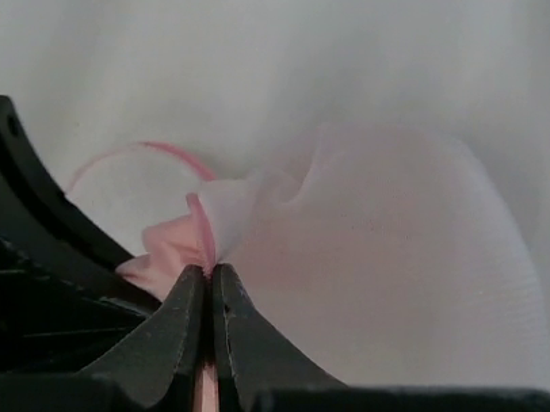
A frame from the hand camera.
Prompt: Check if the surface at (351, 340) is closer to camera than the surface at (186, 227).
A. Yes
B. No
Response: B

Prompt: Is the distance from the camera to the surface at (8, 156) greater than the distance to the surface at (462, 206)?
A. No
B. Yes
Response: A

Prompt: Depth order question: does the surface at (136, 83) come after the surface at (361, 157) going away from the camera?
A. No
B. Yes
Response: B

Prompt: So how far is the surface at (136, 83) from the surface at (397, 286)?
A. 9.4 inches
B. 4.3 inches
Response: A

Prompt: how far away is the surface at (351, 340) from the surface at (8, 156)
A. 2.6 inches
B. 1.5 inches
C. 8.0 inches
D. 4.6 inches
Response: C

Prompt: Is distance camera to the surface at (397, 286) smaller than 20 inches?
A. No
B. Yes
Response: B

